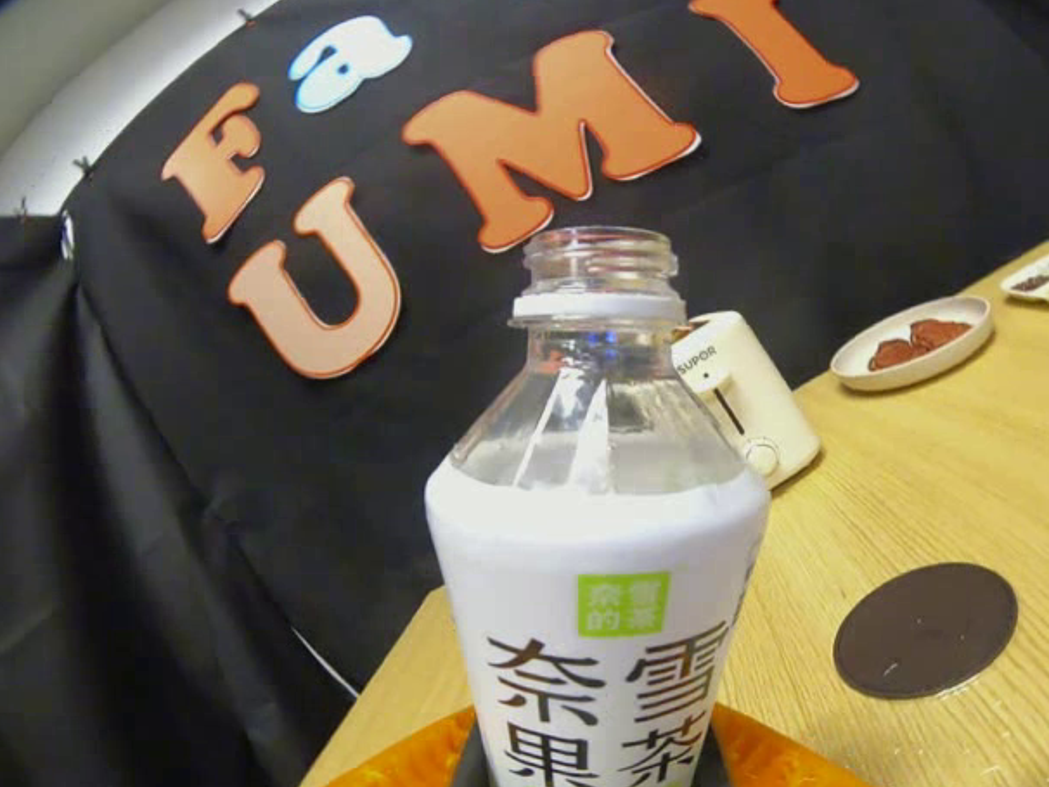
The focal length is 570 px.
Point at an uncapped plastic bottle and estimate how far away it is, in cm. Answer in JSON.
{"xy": [591, 587], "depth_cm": 7.8}
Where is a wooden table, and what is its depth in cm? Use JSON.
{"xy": [1029, 466], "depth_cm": 24.2}
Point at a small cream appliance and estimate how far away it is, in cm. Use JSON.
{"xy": [753, 398], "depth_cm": 40.5}
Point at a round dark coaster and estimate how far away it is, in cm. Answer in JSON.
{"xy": [923, 628], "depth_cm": 19.7}
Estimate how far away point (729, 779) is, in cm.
9.9
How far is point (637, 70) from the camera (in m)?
0.591
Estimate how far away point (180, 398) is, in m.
0.756
